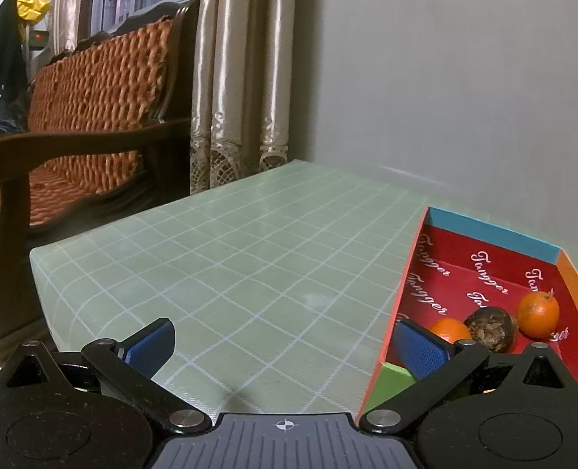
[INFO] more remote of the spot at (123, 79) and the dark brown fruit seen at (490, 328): The spot at (123, 79)
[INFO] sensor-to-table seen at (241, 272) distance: 11.7 inches
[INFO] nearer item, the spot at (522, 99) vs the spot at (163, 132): The spot at (522, 99)
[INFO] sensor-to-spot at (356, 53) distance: 23.8 inches
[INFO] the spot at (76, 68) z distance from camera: 41.4 inches
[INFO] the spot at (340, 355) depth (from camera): 8.5 inches
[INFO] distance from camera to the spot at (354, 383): 7.6 inches
